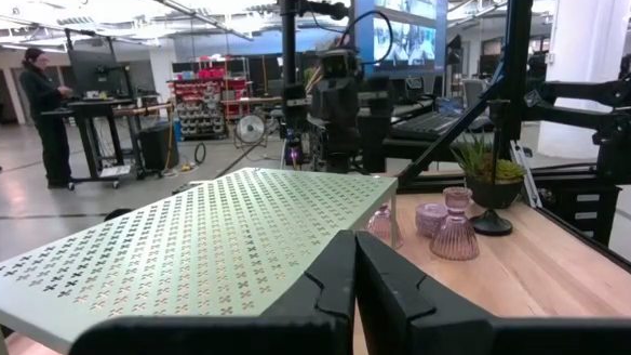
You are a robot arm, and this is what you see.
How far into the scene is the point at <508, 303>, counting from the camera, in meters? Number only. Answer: 0.385
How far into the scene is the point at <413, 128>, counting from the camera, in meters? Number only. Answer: 1.022
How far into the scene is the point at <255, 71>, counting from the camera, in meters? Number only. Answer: 3.740
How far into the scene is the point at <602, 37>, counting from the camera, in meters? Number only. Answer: 2.745
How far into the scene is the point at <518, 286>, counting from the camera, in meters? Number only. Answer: 0.414
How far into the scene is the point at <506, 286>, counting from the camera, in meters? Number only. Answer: 0.415
